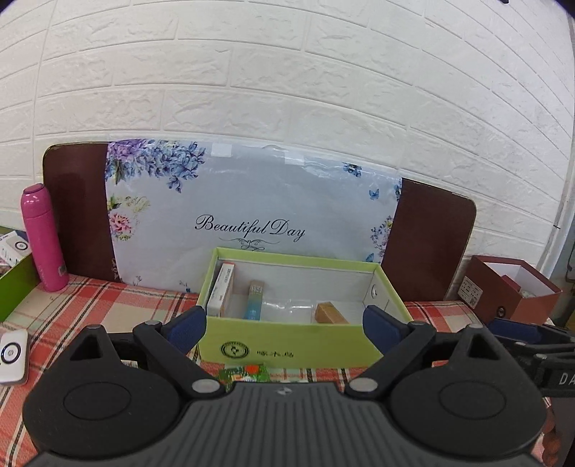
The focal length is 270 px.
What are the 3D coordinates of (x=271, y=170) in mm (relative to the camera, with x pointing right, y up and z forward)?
(-19, 105, 378)

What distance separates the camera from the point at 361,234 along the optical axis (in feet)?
1.431

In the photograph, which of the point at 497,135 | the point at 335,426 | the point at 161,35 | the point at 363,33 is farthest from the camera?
the point at 497,135

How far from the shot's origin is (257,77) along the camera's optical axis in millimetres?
337

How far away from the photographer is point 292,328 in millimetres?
290

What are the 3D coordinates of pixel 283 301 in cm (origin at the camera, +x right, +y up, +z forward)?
(-0.1, -10.0, 45.1)

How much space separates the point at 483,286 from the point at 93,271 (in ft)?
2.639

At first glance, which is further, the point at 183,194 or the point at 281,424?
the point at 183,194

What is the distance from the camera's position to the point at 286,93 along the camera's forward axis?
13.88 inches

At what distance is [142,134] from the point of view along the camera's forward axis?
350 mm

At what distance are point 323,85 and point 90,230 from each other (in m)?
0.457

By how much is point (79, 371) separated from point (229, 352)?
0.888 ft

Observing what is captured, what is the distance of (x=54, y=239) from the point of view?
1.122ft

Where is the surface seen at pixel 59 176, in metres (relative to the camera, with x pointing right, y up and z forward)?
(-0.396, 0.118, 0.337)

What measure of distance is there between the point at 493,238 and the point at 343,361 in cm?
50.5

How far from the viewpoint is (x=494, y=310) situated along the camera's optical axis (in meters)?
0.417

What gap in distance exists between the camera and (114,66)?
0.292 meters

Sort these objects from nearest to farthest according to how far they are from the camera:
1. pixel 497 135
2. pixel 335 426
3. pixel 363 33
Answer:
pixel 335 426
pixel 363 33
pixel 497 135

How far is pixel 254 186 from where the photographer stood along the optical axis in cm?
38.5

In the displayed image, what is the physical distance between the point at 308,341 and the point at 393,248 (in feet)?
0.835

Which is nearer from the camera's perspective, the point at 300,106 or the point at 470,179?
the point at 300,106

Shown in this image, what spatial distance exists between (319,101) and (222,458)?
0.418 meters

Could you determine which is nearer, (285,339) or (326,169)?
(285,339)
